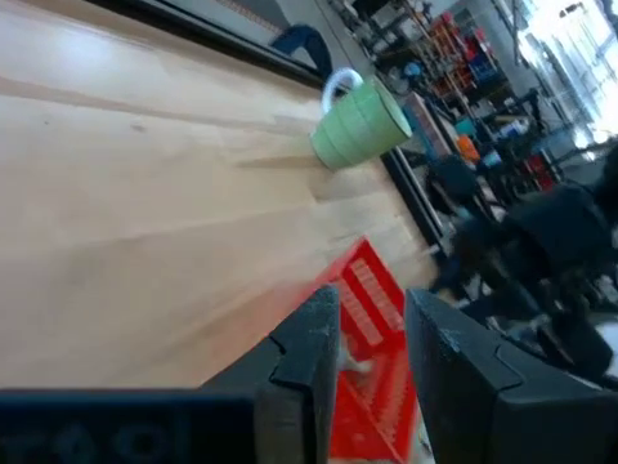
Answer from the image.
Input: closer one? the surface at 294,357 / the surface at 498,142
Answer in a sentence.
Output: The surface at 294,357 is in front.
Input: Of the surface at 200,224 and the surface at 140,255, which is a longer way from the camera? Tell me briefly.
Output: Probably the surface at 200,224.
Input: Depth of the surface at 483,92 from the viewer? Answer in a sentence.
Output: It's roughly 12.6 ft from the lens.
